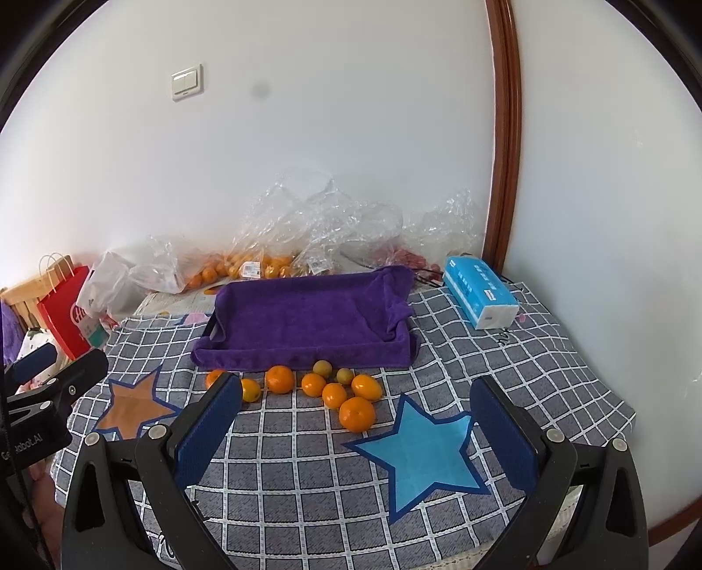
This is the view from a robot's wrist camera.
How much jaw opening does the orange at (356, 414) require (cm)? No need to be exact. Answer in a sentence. The orange at (356, 414) is roughly 4 cm across.
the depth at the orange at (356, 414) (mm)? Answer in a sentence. From the viewpoint of this photo, the orange at (356, 414) is 289 mm away.
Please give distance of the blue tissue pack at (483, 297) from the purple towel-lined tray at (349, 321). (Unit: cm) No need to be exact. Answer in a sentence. Measured in 3D, the distance from the blue tissue pack at (483, 297) to the purple towel-lined tray at (349, 321) is 23 cm.
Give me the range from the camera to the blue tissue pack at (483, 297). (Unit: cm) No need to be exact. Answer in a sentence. Measured from the camera, the blue tissue pack at (483, 297) is 41 cm away.
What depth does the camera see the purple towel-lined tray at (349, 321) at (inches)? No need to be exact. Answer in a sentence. The depth of the purple towel-lined tray at (349, 321) is 18 in.
